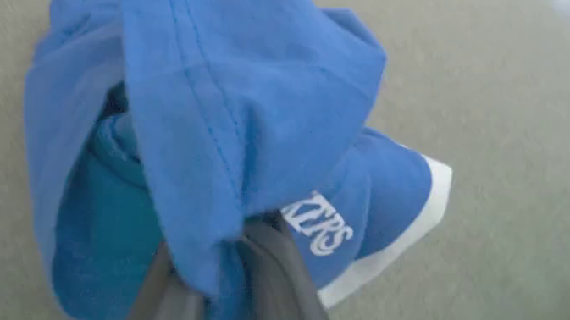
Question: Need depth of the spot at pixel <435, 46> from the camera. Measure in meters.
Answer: 0.340

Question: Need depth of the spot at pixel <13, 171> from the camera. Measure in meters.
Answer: 0.170

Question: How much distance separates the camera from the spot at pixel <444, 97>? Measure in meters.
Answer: 0.316

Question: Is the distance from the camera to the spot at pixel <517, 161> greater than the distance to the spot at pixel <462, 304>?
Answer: yes

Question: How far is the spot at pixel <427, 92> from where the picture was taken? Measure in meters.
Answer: 0.310

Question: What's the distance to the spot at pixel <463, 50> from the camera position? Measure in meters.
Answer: 0.355

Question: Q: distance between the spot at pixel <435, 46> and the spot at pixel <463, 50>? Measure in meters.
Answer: 0.030

